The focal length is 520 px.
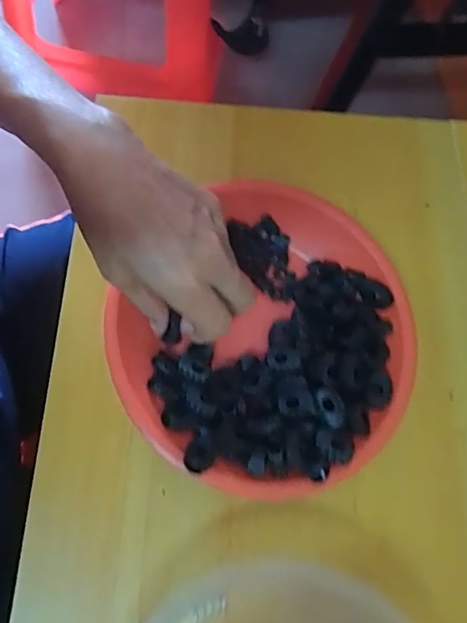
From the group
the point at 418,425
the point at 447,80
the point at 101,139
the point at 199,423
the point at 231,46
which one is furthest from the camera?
the point at 231,46

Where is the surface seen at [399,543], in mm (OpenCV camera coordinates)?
(93, 128, 361)

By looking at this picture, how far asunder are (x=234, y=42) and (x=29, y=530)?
0.827 m

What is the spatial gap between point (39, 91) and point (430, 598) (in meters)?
0.364

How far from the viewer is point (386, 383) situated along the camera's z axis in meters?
0.356

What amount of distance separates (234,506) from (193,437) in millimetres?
51

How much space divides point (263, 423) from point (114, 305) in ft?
0.375

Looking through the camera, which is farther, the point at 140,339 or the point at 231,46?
the point at 231,46

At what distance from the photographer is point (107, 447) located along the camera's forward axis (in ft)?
1.165

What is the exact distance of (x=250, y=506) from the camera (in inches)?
13.95

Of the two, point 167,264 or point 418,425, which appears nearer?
point 167,264

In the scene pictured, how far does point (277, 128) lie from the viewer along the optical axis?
1.400 feet

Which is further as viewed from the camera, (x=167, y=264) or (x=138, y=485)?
(x=138, y=485)

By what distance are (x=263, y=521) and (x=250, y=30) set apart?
2.565 feet

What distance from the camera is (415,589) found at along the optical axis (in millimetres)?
354

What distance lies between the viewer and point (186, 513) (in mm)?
349

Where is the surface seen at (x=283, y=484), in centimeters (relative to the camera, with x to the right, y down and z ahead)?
(2.5, 9.2, 33.3)

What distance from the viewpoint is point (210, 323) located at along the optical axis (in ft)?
0.999

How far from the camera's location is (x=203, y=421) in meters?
0.337

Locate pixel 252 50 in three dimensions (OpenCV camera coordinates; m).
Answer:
(0.038, -0.487, 0.894)

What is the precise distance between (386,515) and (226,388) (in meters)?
0.121

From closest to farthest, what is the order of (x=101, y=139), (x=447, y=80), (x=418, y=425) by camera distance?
(x=101, y=139), (x=418, y=425), (x=447, y=80)

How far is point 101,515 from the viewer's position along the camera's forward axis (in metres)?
0.342
